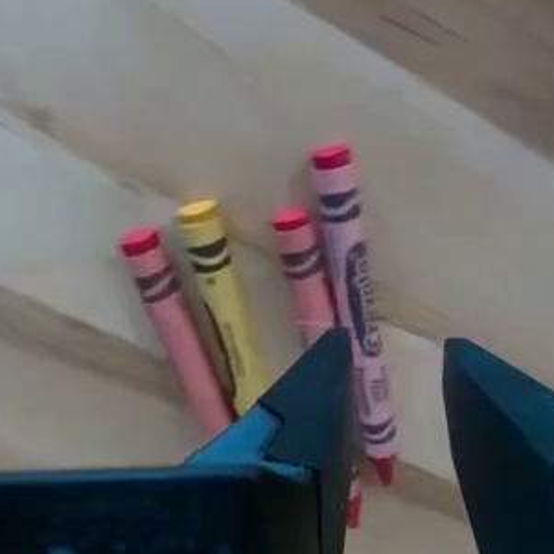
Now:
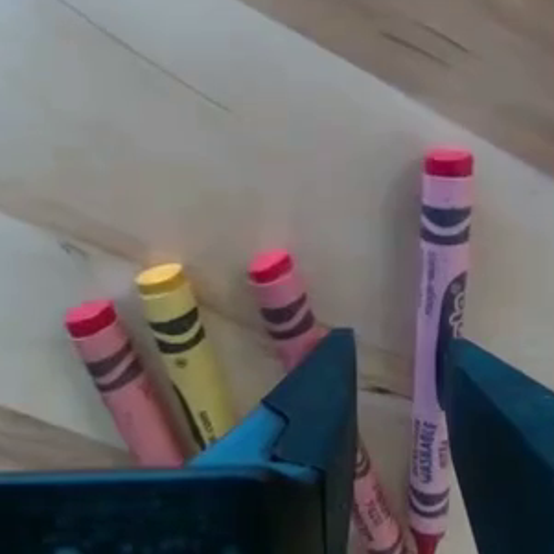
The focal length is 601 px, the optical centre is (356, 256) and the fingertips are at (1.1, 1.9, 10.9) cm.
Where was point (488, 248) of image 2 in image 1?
[468, 201]
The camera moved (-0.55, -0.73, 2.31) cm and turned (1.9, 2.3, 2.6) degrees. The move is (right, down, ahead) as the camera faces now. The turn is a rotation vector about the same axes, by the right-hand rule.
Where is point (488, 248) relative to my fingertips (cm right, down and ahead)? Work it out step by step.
Match in image 1: (468, 201)
Lens distortion: small
Without the rotation = (468, 201) rotated by (-1.9, -2.3, -2.6) degrees = (441, 217)
Shift in x = 441 − 488 = -47 px
Pixels from centre = 441 − 356 = 85 px
Depth = (focal length × move right − pixels from centre × move ahead) / shift = (601 × (-0.55) − 85 × 2.31) / (-47) = (-330.55 − 196.35) / (-47) = -526.9 / (-47) = 11.2 cm
Right of the camera = (x − centre x) × depth / focal length = (488 − 356) × 11.2 / 601 = 2.5 cm
Down from the camera = (y − centre y) × depth / focal length = (248 − 256) × 11.2 / 601 = -0.1 cm
Offset = (right, down, depth) − fingertips = (2.5, -0.1, 11.2) − (1.1, 1.9, 10.9) = (1.4, -2.0, 0.3) cm
Would the fingertips close on that exact spot? maybe
